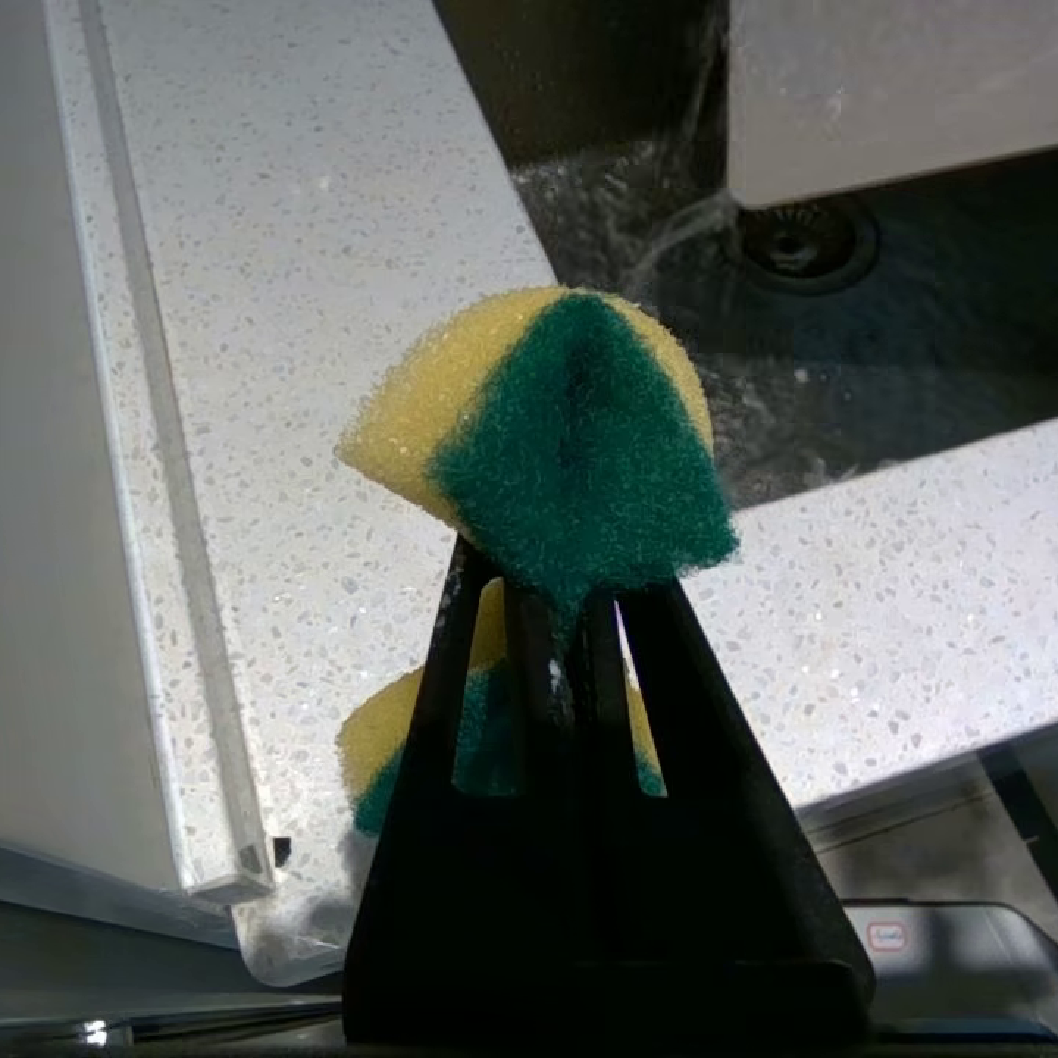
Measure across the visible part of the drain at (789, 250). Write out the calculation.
Real size ≈ 10.2 cm
Opposite edges: (741, 258), (877, 236)
Apparent size = √((877 - 741)² + (258 - 236)²) = 138 px
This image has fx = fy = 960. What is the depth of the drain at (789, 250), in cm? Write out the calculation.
Depth = focal length × real size / apparent size = 960 × 10.2 / 138 = 71.0 cm
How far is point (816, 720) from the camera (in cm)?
29.6
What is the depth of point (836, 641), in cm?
30.6
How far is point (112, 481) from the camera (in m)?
0.33
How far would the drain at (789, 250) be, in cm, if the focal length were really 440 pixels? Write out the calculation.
Depth = focal length × real size / apparent size = 440 × 10.2 / 138 = 32.5 cm
